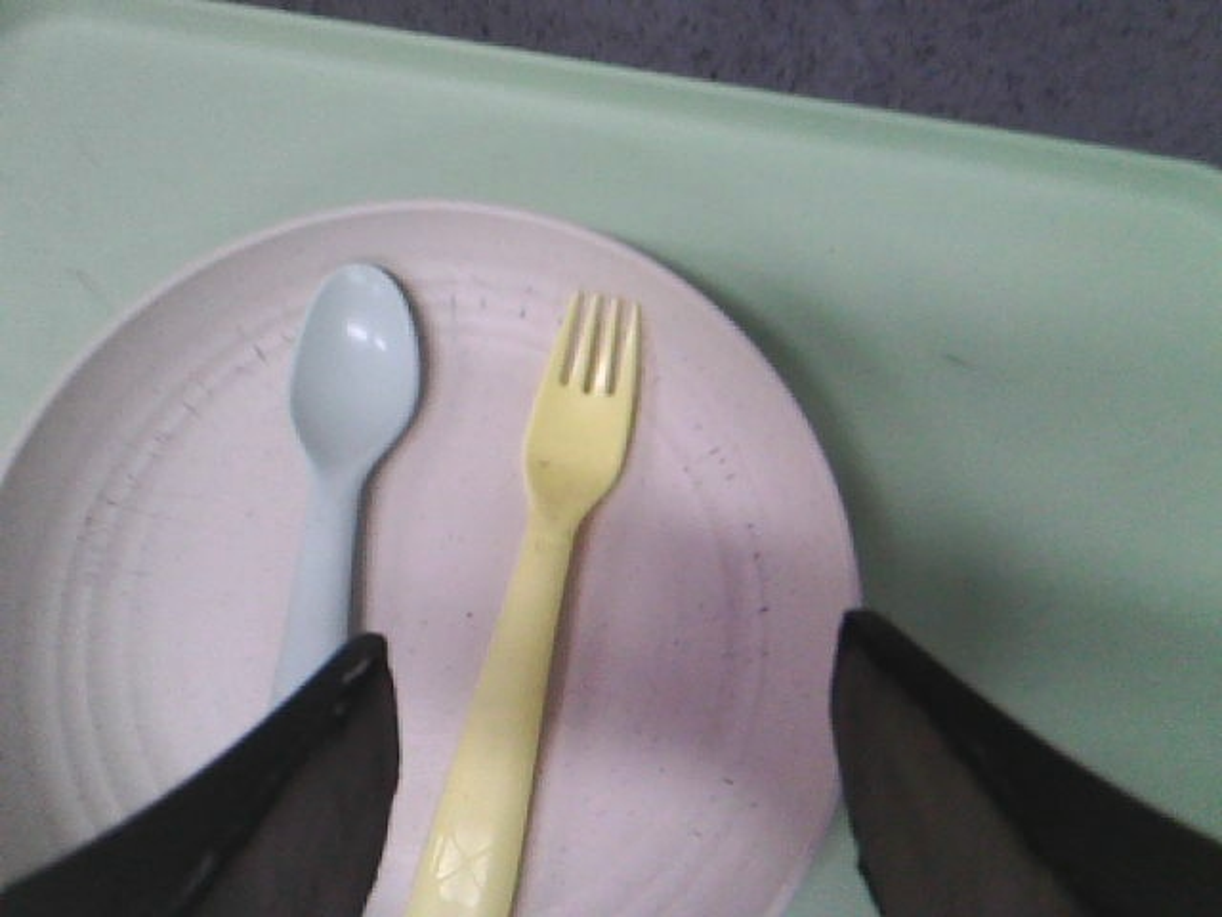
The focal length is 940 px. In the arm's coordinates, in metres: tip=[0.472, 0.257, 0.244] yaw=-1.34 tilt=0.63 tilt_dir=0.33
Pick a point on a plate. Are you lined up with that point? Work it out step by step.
Plate: pixel (155, 486)
Where the gripper would land if lowered straight down: (660, 696)
Gap right in the picture ≈ -0.128 m
Gap up in the picture ≈ 0.055 m
Picture right, in the arm's axes = (cos(yaw), sin(yaw)) = (cos(-1.34), sin(-1.34)) = (0.229, -0.973)
Picture up, in the arm's axes = (-sin(yaw), cos(yaw)) = (0.973, 0.229)
Move = gap right × picture right + gap up × picture up = -0.128 × (0.229, -0.973) + 0.055 × (0.973, 0.229) = (0.024, 0.137) m
Goal = tip + move = (0.472, 0.257) + (0.024, 0.137) = (0.496, 0.394) m
Distance to move = √(0.024² + 0.137²) = 0.139 m
Lined up (within 0.02 m)? 0.139 ≥ 0.02, so no
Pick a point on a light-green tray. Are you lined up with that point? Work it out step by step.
Light-green tray: pixel (986, 306)
Where the gripper would land if lowered straight down: (660, 696)
Gap right in the picture ≈ 0.089 m
Gap up in the picture ≈ 0.097 m
Picture right, in the arm's axes = (cos(yaw), sin(yaw)) = (cos(-1.34), sin(-1.34)) = (0.229, -0.973)
Picture up, in the arm's axes = (-sin(yaw), cos(yaw)) = (0.973, 0.229)
Move = gap right × picture right + gap up × picture up = 0.089 × (0.229, -0.973) + 0.097 × (0.973, 0.229) = (0.115, -0.064) m
Goal = tip + move = (0.472, 0.257) + (0.115, -0.064) = (0.587, 0.193) m
Distance to move = √(0.115² + (-0.064)²) = 0.132 m
Lined up (within 0.02 m)? 0.132 ≥ 0.02, so no
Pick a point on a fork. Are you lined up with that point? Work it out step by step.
Fork: pixel (579, 430)
Where the gripper would land if lowered straight down: (660, 696)
Gap right in the picture ≈ -0.018 m
Gap up in the picture ≈ 0.066 m
Picture right, in the arm's axes = (cos(yaw), sin(yaw)) = (cos(-1.34), sin(-1.34)) = (0.229, -0.973)
Picture up, in the arm's axes = (-sin(yaw), cos(yaw)) = (0.973, 0.229)
Move = gap right × picture right + gap up × picture up = -0.018 × (0.229, -0.973) + 0.066 × (0.973, 0.229) = (0.060, 0.033) m
Goal = tip + move = (0.472, 0.257) + (0.060, 0.033) = (0.532, 0.290) m
Distance to move = √(0.060² + 0.033²) = 0.068 m
Lined up (within 0.02 m)? 0.068 ≥ 0.02, so no
